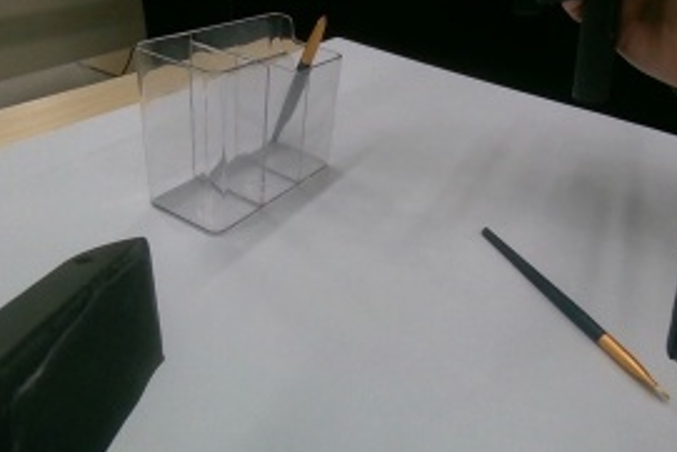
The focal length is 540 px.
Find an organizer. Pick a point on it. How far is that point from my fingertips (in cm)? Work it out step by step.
Where the fingertips would meet: at (406, 258), depth ≈ 11.4 cm
Organizer: at (236, 106), depth ≈ 29.3 cm
Ahead = object depth − fingertip depth = 29.3 − 11.4 = 17.9 cm
Right of the fingertips ≈ -7.7 cm
Down from the fingertips ≈ -7.0 cm
Straight-line distance = √(ahead² + right² + down²) = √(17.9² + (-7.7)² + (-7.0)²) = 20.7 cm
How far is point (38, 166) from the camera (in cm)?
36.3
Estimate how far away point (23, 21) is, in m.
1.462
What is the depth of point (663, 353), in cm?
28.9
